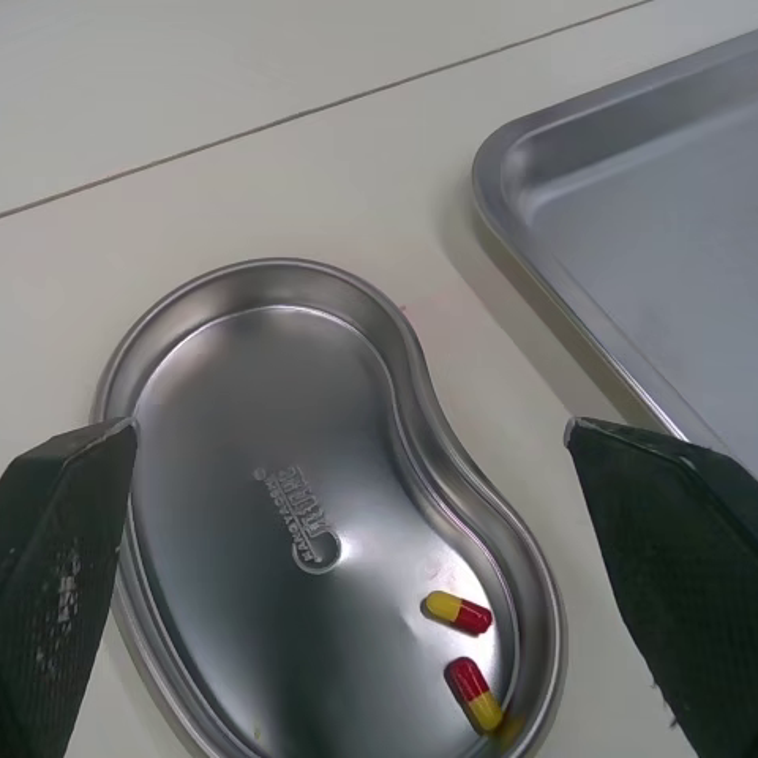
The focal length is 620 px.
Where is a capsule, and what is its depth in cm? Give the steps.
Pixel: (450, 608)
Endpoints: (426, 598), (490, 626)
Apparent span = √((490 - 426)² + (626 - 598)²) = 70 px
Real span ≈ 1.9 cm
Depth = focal length · real span / apparent span = 620 · 1.9 / 70 = 16.8 cm
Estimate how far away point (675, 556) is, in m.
0.073
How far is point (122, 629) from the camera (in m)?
0.181
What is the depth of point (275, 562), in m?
0.189
